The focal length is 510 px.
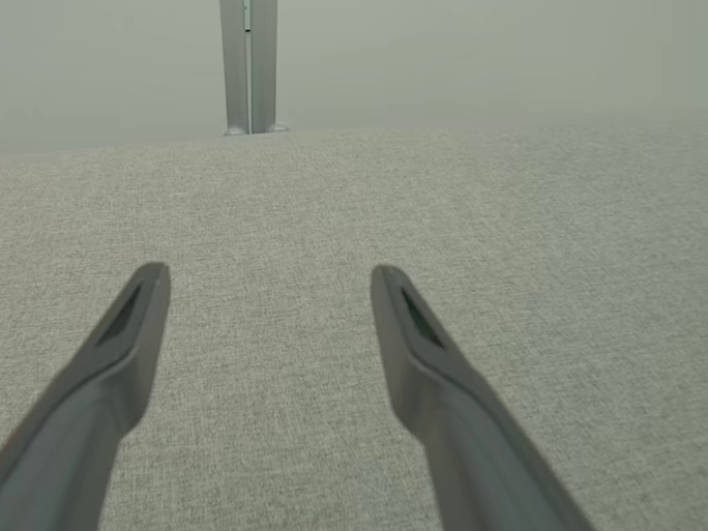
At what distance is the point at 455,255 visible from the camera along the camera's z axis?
28.8 cm

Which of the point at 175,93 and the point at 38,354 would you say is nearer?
the point at 38,354

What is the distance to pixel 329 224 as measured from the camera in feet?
0.992

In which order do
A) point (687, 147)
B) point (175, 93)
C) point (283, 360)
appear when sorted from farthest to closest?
point (175, 93) > point (687, 147) > point (283, 360)

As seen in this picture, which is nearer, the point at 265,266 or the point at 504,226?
the point at 265,266

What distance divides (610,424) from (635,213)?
0.570ft

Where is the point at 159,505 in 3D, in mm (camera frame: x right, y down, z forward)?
(-67, 84, 167)

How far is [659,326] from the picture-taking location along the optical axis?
0.863ft

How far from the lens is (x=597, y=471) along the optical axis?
202mm

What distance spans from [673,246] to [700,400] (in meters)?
0.114

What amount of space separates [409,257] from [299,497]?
0.146 meters

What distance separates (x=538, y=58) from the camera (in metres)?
0.852

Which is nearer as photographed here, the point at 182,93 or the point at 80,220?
the point at 80,220

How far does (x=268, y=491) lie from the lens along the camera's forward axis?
177mm

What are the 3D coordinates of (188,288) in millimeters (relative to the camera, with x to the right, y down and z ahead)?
(-83, 12, 247)

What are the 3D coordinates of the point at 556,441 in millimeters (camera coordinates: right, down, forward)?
(76, 67, 209)

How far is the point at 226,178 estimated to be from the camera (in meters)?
0.341

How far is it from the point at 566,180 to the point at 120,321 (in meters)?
0.352

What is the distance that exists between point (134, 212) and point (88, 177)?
0.244 ft

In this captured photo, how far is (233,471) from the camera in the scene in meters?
0.180

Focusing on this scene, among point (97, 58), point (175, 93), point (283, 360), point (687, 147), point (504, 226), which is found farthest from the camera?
point (175, 93)

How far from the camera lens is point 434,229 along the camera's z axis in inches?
12.12

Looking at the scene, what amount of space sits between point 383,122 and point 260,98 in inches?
8.09
